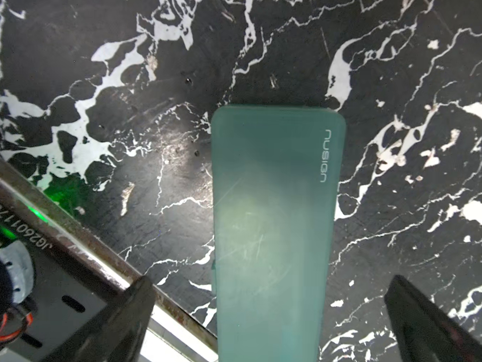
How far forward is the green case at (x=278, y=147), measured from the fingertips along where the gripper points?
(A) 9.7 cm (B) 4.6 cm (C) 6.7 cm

B

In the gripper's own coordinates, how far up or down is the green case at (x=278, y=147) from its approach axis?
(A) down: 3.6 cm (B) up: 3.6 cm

B

